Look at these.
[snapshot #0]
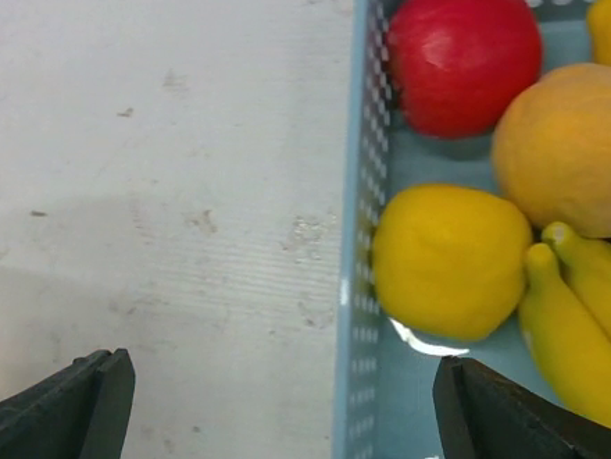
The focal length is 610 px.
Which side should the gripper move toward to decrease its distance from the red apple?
Right.
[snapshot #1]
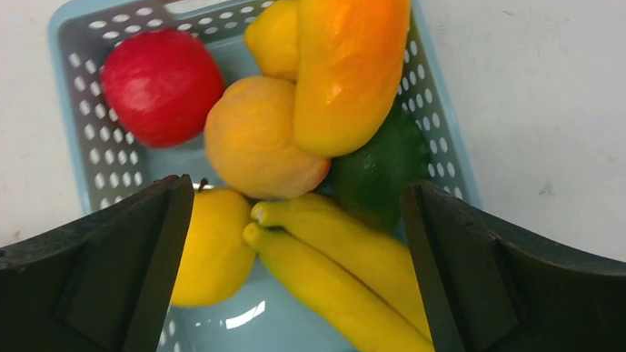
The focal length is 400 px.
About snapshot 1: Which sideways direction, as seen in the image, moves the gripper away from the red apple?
Right.
